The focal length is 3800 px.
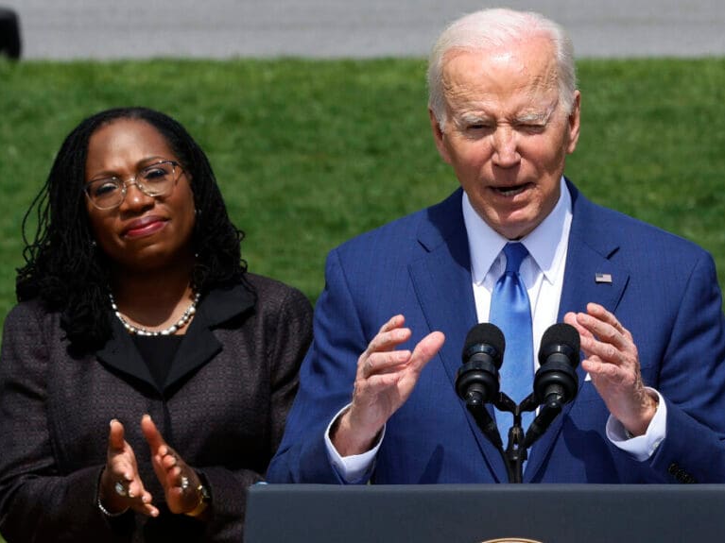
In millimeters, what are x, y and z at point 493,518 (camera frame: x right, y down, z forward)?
(225, 423, 6495)

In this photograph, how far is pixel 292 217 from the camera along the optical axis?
22002mm

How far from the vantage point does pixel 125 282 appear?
10.2 metres

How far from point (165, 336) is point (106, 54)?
20.1m

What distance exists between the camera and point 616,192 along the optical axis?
21.9 metres

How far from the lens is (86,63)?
1076 inches

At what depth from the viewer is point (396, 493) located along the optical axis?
258 inches

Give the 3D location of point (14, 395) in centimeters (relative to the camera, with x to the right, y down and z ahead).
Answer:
(-90, 32, 987)

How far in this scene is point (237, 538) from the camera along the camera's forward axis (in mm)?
9790

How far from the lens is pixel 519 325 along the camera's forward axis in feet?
26.4

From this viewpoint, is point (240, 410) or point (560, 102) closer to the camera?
point (560, 102)

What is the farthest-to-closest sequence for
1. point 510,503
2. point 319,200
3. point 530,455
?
point 319,200 > point 530,455 > point 510,503

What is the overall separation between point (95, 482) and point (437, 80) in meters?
1.90

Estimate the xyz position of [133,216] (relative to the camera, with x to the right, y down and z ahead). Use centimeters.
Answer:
(-60, -14, 989)

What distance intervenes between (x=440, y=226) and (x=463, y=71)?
0.66 metres

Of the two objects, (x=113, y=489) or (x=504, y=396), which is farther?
(x=113, y=489)

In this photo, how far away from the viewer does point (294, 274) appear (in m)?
20.4

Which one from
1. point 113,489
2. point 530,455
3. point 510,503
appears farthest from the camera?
point 113,489

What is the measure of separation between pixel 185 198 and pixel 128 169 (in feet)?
0.69

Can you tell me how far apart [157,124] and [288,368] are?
2.53ft

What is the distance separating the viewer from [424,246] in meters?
8.44

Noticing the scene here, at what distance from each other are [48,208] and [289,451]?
106 inches

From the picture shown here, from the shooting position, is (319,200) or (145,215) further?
(319,200)
